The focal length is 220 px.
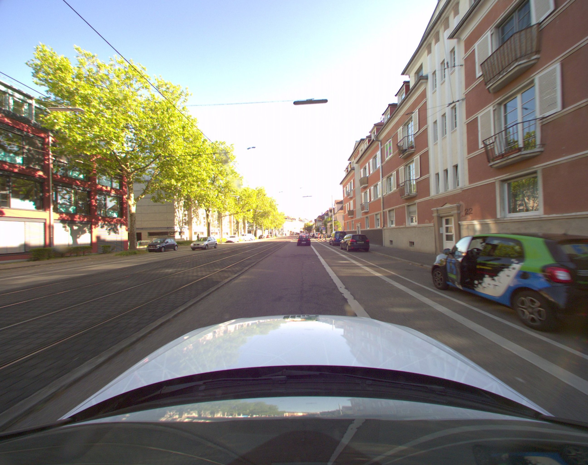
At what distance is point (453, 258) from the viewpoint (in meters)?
5.17

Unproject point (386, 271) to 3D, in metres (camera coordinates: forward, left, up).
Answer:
(8.80, -3.55, -1.59)

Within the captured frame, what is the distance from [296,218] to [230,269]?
168 ft

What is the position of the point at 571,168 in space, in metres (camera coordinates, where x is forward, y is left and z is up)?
(6.56, -8.16, 1.84)

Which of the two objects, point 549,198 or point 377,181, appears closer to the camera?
point 549,198

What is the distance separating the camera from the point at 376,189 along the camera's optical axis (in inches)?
962

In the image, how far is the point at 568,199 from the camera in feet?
22.0

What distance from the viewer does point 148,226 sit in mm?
35307

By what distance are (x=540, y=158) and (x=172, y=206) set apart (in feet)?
130

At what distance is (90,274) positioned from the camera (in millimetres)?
8532

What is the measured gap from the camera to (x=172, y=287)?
6077 millimetres

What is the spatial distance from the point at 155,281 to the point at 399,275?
8201 millimetres

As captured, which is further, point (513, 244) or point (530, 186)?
point (530, 186)

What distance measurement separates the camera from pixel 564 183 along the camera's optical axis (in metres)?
6.75

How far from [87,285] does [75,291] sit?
2.98ft

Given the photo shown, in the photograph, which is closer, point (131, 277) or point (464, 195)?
point (131, 277)

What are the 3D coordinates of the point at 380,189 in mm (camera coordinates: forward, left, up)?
(22238, -8385, 4164)

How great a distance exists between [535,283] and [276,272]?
6989mm

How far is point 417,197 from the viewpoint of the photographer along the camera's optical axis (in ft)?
50.7

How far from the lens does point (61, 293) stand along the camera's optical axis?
5586 mm

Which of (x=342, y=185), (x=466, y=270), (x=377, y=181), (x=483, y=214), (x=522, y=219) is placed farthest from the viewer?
(x=342, y=185)

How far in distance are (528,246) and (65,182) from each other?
29.0m

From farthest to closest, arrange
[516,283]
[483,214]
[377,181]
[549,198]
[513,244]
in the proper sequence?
[377,181], [483,214], [549,198], [513,244], [516,283]
